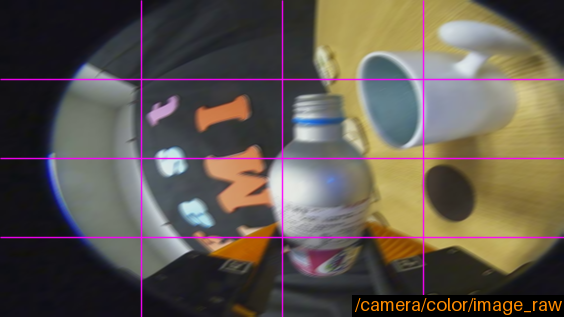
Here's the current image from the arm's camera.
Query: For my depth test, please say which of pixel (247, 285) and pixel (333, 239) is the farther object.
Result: pixel (333, 239)
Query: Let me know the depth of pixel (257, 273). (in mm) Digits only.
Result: 79
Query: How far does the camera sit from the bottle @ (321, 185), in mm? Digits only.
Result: 89
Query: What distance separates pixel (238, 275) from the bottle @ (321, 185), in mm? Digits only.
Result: 65
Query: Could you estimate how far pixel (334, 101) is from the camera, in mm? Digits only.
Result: 91
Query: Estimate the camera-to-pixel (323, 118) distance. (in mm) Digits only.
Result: 92
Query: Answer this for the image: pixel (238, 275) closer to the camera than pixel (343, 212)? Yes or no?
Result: Yes
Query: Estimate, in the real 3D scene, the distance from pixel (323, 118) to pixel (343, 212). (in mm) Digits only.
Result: 58
